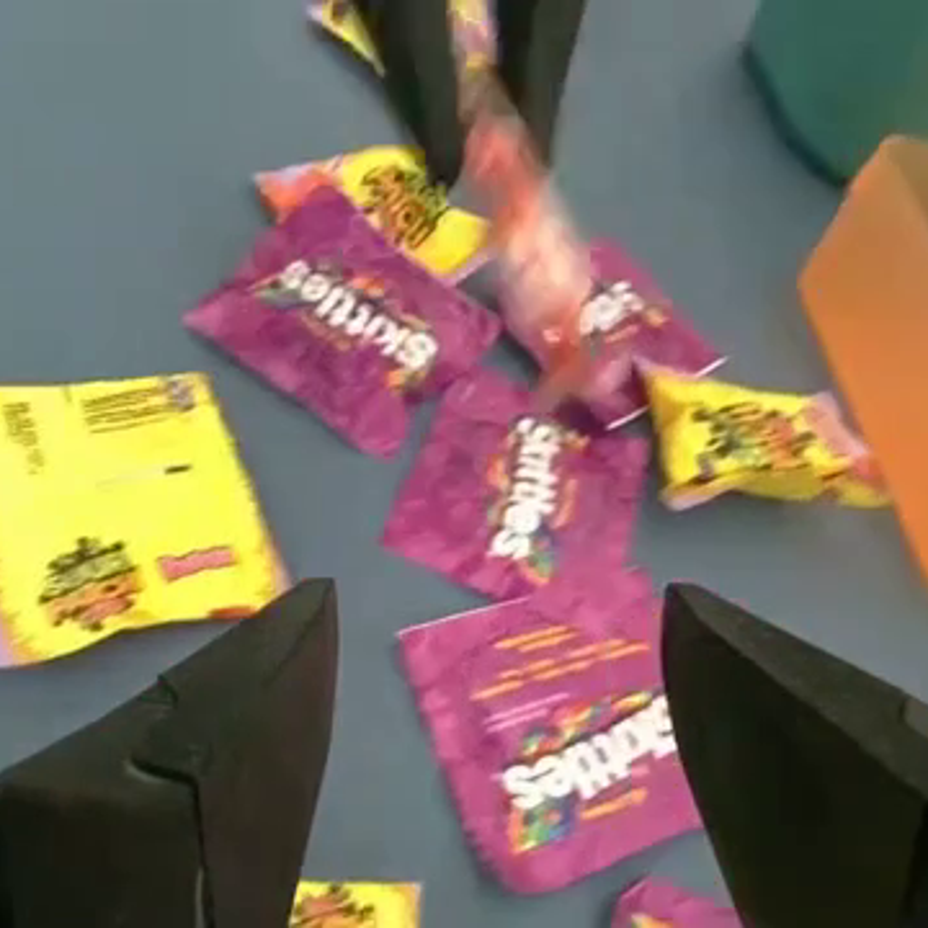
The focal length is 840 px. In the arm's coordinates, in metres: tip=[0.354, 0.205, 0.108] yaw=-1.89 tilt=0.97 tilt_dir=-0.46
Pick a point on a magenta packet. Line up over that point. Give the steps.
Magenta packet: at (331, 313)
Spot straight below the gripper: (380, 806)
Offset right in the image ≈ -0.024 m
Offset up in the image ≈ 0.149 m
Image right, in the arm's axes = (cos(yaw), sin(yaw)) = (cos(-1.89), sin(-1.89)) = (-0.314, -0.949)
Image up, in the arm's axes = (-sin(yaw), cos(yaw)) = (0.949, -0.314)
Move = offset right × image right + offset up × image up = -0.024 × (-0.314, -0.949) + 0.149 × (0.949, -0.314) = (0.149, -0.024) m
Goal = tip + move = (0.354, 0.205) + (0.149, -0.024) = (0.503, 0.181) m
Distance to move = √(0.149² + (-0.024)²) = 0.151 m
Lined up before the move (within 0.02 m)? 0.151 ≥ 0.02, so no
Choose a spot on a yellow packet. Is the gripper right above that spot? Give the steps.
Yellow packet: at (112, 540)
Spot straight below the gripper: (380, 806)
Offset right in the image ≈ -0.074 m
Offset up in the image ≈ 0.057 m
Image right, in the arm's axes = (cos(yaw), sin(yaw)) = (cos(-1.89), sin(-1.89)) = (-0.314, -0.949)
Image up, in the arm's axes = (-sin(yaw), cos(yaw)) = (0.949, -0.314)
Move = offset right × image right + offset up × image up = -0.074 × (-0.314, -0.949) + 0.057 × (0.949, -0.314) = (0.077, 0.052) m
Goal = tip + move = (0.354, 0.205) + (0.077, 0.052) = (0.431, 0.257) m
Distance to move = √(0.077² + 0.052²) = 0.093 m
Lined up (within 0.02 m)? 0.093 ≥ 0.02, so no
